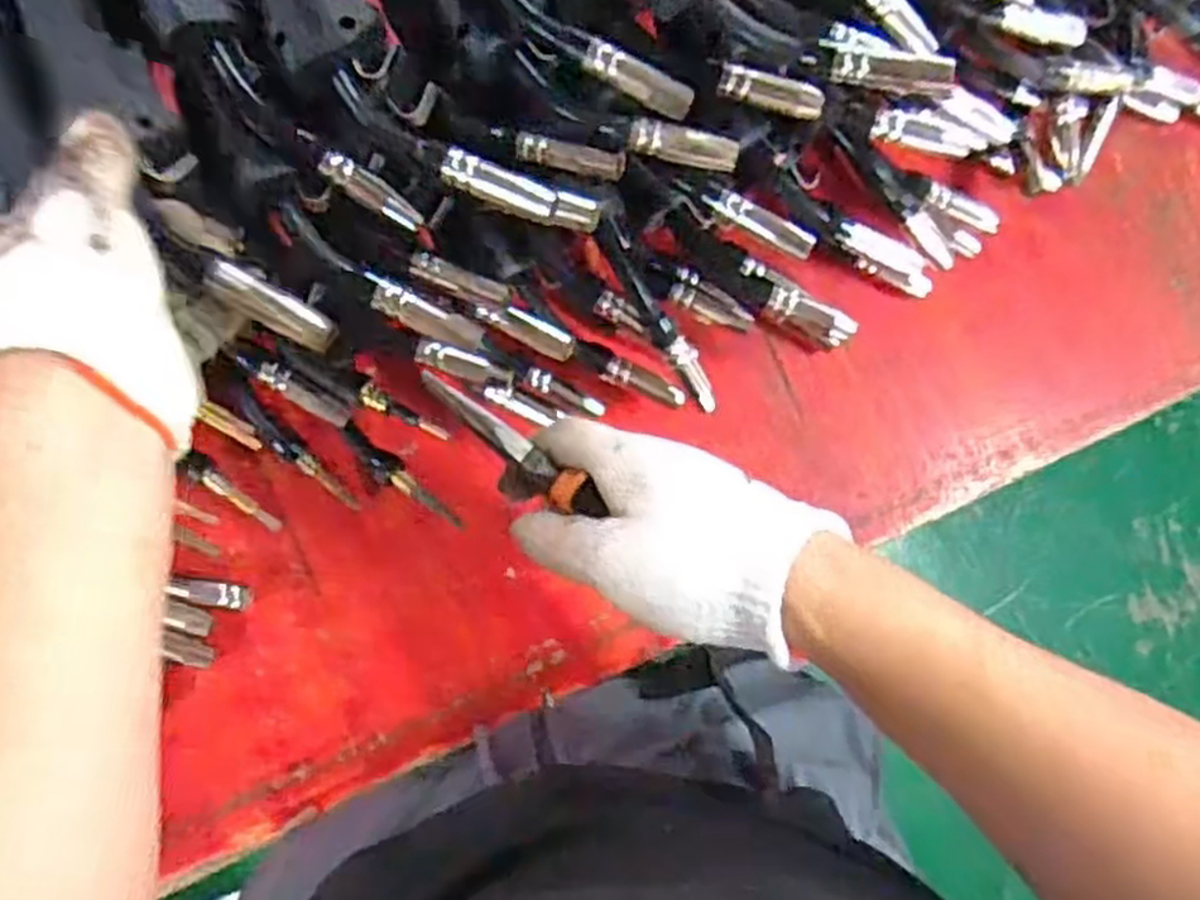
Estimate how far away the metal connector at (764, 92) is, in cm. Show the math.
Edge pixels: (719, 78), (824, 107)
Physical size ≈ 5.4 cm
Size in pixels = √((824 - 719)² + (107 - 78)²) = 109 px
Focal length ≈ 910 px
Depth = focal length · physical size / size in pixels = 910 · 5.4 / 109 = 45.1 cm
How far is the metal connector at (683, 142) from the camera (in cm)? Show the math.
Edge pixels: (628, 134), (738, 158)
Physical size ≈ 5.5 cm
Size in pixels = √((738 - 628)² + (158 - 134)²) = 113 px
Depth = focal length · physical size / size in pixels = 910 · 5.5 / 113 = 44.3 cm
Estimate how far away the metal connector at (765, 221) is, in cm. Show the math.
Edge pixels: (700, 195), (810, 253)
Physical size ≈ 6.4 cm
Size in pixels = √((810 - 700)² + (253 - 195)²) = 124 px
Depth = focal length · physical size / size in pixels = 910 · 6.4 / 124 = 47.0 cm
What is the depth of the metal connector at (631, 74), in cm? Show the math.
Edge pixels: (585, 52), (690, 110)
Physical size ≈ 5.6 cm
Size in pixels = √((690 - 585)² + (110 - 52)²) = 120 px
Depth = focal length · physical size / size in pixels = 910 · 5.6 / 120 = 42.5 cm
